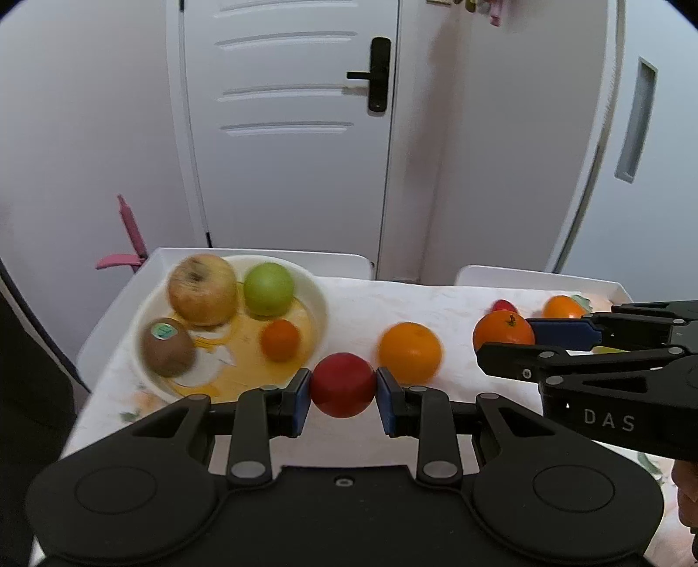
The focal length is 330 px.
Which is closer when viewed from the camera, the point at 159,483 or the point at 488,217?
the point at 159,483

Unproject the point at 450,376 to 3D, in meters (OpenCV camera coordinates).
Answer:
(0.098, 0.068, 0.284)

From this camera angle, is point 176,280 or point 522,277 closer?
point 176,280

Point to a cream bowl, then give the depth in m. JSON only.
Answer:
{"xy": [320, 305], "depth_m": 0.316}

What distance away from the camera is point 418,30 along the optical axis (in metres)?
0.76

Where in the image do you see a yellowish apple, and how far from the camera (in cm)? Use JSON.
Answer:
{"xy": [203, 290], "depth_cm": 27.3}

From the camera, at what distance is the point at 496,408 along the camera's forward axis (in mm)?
85

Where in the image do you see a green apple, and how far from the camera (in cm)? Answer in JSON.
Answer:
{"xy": [268, 288], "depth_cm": 30.0}

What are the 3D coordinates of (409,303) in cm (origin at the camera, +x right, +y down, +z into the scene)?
(7.2, 0.1, 35.6)

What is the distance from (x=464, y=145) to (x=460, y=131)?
6.7 centimetres

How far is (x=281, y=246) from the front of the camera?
136.5cm

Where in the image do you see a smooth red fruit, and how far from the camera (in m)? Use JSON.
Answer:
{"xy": [343, 384], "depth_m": 0.134}

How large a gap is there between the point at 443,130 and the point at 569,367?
44.05 inches

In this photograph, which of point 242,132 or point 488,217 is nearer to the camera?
point 488,217

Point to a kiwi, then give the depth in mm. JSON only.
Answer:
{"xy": [168, 347], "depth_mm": 244}

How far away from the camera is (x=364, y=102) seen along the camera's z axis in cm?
94.9

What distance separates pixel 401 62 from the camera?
2.750 ft

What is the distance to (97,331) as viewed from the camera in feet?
0.82

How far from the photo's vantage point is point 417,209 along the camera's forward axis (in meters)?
1.21

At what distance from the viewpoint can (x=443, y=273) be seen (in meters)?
1.06

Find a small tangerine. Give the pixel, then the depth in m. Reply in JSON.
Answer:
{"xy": [280, 340], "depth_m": 0.269}

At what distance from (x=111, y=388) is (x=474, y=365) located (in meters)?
0.35

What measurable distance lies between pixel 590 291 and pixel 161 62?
135.4 centimetres
